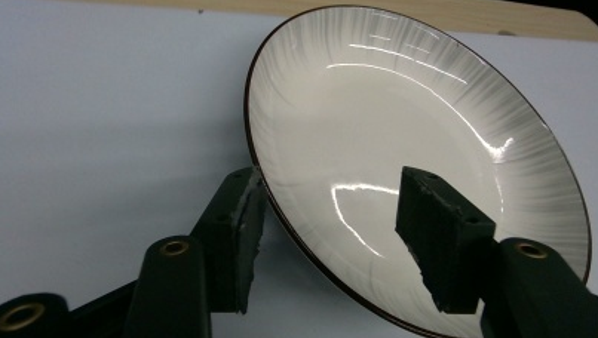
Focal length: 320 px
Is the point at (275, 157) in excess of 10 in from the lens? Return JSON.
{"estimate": false}

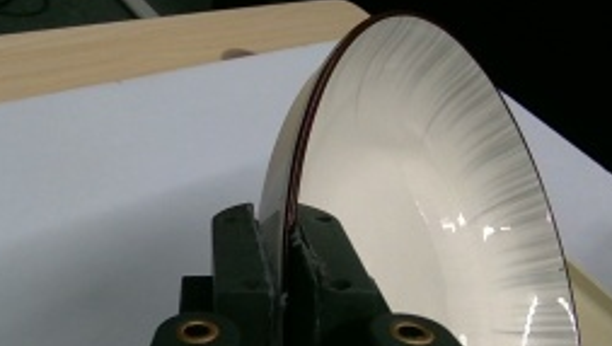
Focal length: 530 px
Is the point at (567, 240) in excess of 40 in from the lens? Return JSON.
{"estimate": false}

